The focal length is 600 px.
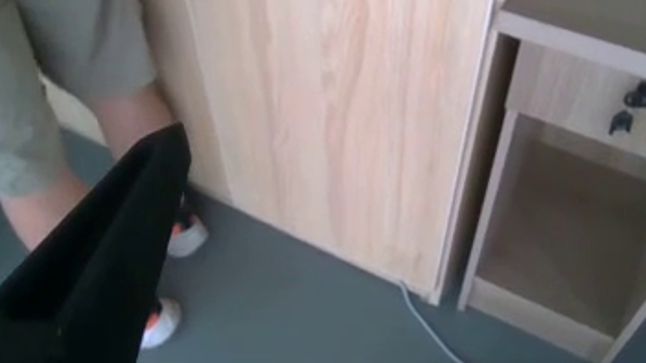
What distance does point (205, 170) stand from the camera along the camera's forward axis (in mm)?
1121

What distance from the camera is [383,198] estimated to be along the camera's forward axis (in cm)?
91.3

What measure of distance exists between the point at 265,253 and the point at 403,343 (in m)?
0.312

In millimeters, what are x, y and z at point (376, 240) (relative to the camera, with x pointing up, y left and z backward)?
(-97, -89, -1002)

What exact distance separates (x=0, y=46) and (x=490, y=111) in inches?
22.24

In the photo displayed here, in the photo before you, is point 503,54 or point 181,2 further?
point 181,2

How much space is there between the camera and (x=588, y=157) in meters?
1.128

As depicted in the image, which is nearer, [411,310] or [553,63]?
[553,63]

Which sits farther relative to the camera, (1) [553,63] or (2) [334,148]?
(2) [334,148]

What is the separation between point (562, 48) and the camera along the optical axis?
595 millimetres

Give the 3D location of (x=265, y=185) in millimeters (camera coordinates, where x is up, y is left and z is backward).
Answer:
(-6, 97, -1051)

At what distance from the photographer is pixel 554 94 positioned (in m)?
0.653

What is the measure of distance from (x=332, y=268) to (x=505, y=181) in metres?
0.417

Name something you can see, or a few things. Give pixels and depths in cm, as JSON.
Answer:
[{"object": "wooden cabinet", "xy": [324, 26], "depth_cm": 73.8}]

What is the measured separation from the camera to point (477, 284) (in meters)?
1.015

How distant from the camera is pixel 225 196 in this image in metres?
1.150

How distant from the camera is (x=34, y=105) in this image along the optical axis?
2.390 ft

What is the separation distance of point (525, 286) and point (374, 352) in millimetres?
280
